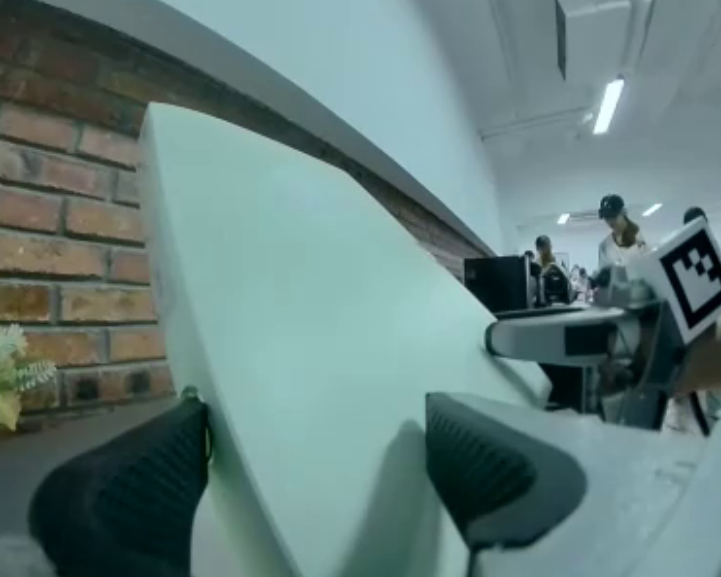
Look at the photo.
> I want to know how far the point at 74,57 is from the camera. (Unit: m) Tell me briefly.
It's roughly 0.222 m from the lens.
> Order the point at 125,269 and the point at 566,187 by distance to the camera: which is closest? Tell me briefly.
It's the point at 125,269.
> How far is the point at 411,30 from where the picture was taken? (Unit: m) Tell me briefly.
The point at 411,30 sits about 1.108 m away.
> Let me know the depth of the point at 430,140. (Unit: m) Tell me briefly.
Roughly 1.149 m from the viewpoint.
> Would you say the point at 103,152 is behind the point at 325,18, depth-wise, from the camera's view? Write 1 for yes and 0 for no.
0
